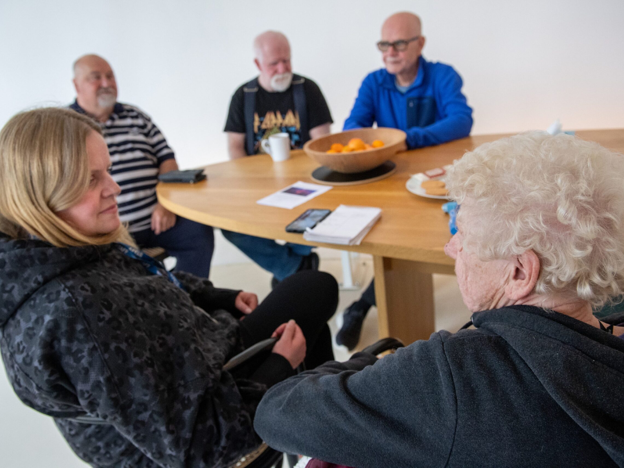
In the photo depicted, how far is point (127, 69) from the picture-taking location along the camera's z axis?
12.3 ft

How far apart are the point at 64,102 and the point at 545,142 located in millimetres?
4208

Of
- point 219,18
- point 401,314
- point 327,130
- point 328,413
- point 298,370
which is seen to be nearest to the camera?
point 328,413

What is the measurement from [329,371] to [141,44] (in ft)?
12.0

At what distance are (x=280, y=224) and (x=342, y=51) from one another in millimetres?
2479

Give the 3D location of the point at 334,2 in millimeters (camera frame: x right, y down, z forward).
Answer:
(160, -1698, 3269)

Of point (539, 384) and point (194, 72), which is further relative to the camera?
point (194, 72)

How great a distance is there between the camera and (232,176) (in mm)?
2073

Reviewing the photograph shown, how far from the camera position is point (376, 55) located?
11.0 feet

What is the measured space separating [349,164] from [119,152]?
4.05 feet

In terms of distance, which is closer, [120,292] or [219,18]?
[120,292]

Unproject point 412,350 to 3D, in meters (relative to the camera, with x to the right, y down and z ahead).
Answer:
(0.14, 0.16, 0.62)

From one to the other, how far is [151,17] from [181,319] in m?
3.37

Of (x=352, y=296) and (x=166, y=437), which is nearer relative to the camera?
(x=166, y=437)

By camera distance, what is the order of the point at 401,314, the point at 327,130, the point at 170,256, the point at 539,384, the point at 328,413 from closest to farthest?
the point at 539,384 → the point at 328,413 → the point at 401,314 → the point at 170,256 → the point at 327,130

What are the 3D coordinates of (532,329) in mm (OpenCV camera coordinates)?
(281, 122, 577)

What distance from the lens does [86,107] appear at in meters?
2.23

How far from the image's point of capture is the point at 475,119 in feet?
11.0

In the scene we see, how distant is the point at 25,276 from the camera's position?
83 cm

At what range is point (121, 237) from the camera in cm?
123

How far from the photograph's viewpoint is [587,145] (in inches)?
24.7

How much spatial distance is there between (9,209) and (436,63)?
86.7 inches

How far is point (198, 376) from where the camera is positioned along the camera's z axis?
2.96 feet
